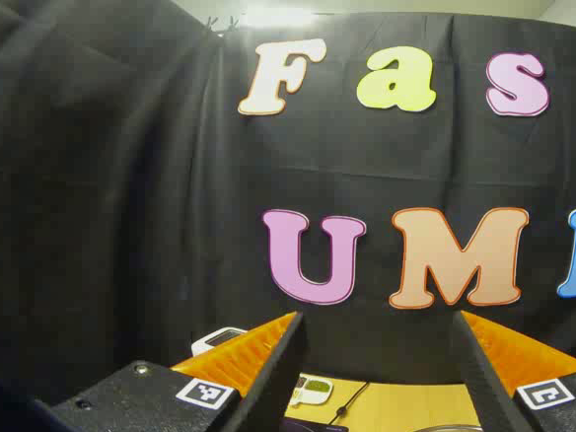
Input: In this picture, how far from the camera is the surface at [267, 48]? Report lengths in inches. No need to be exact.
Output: roughly 38 inches
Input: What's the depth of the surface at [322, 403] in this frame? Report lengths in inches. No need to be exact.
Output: roughly 29 inches
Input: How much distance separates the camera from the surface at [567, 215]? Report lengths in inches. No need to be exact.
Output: roughly 21 inches
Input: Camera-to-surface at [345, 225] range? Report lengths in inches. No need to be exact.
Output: roughly 32 inches
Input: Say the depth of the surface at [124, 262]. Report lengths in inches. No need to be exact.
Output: roughly 32 inches
